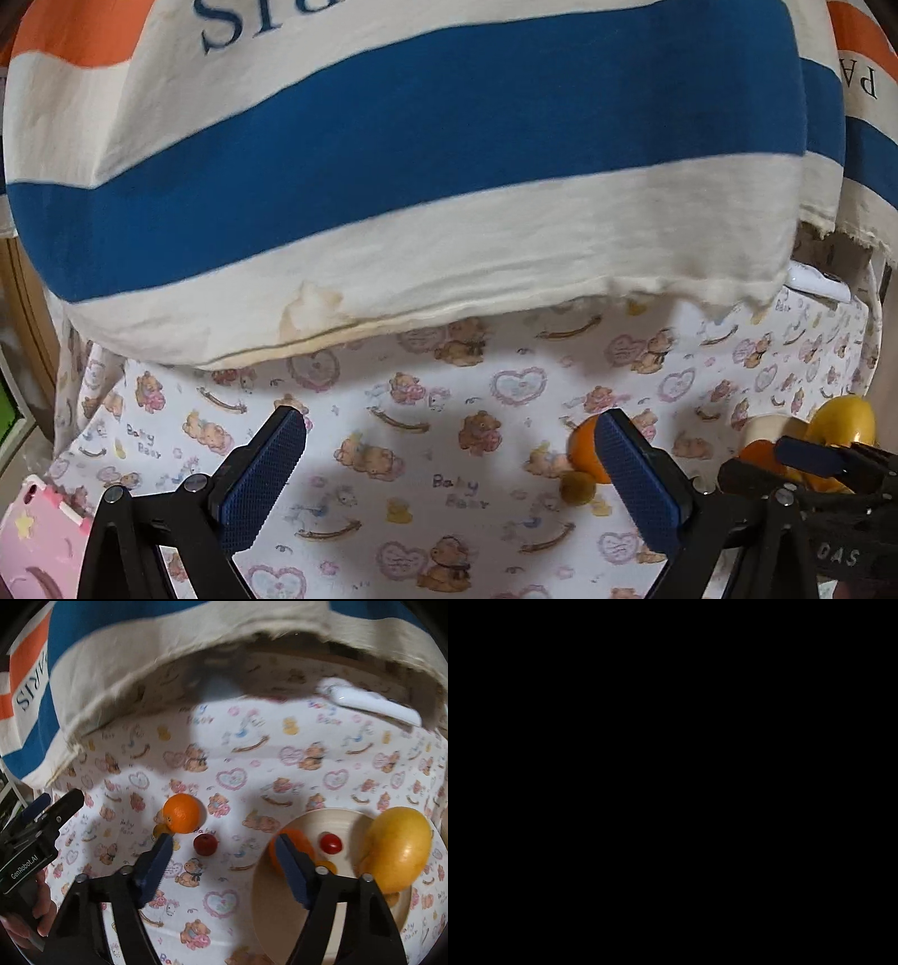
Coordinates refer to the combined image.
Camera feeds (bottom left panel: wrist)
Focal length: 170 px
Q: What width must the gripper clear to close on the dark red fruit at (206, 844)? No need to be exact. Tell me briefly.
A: Something like 28 mm.
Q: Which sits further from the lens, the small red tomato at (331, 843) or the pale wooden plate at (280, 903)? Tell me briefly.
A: My answer is the small red tomato.
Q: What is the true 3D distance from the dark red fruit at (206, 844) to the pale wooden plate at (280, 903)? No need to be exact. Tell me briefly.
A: My estimate is 102 mm.
